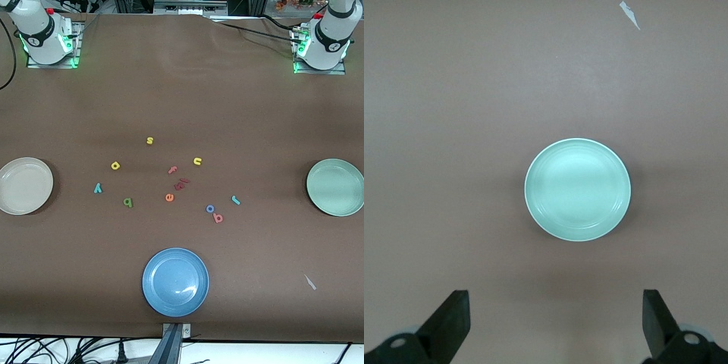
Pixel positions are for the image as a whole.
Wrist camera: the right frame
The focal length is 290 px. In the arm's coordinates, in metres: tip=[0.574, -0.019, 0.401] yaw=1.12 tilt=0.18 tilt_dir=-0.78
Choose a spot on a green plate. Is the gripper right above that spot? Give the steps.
Green plate: pixel (577, 190)
Where the gripper would land: (582, 164)
Gap right in the image: about -0.010 m
Gap up in the image: about -0.050 m
Image right, in the arm's axes = (cos(yaw), sin(yaw)) = (cos(1.12), sin(1.12)) = (0.436, 0.900)
Image up, in the arm's axes = (-sin(yaw), cos(yaw)) = (-0.900, 0.436)
Move = gap right * image right + gap up * image up = -0.010 * (0.436, 0.900) + (-0.050) * (-0.900, 0.436) = (0.041, -0.031) m
Target = tip + move = (0.574, -0.019) + (0.041, -0.031) = (0.615, -0.050) m
Length of the move = sqrt(0.041^2 + (-0.031)^2) = 0.051 m
Lined up (within 0.02 m)? 0.051 >= 0.02, so no
